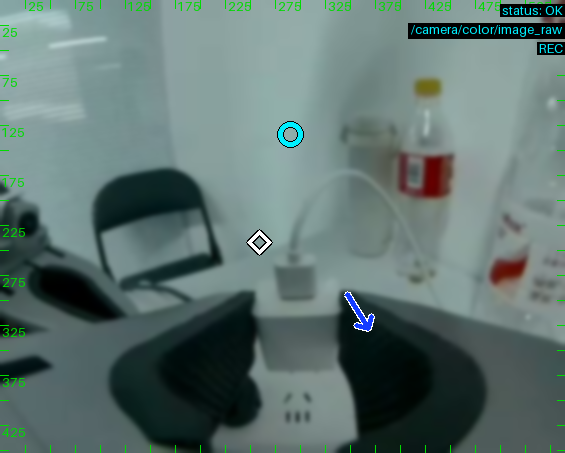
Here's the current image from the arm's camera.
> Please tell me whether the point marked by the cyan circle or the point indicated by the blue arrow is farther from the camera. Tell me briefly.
The point marked by the cyan circle.
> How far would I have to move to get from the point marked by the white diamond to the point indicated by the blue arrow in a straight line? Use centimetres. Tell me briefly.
Best guess: 82 centimetres.
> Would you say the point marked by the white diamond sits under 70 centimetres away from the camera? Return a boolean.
False
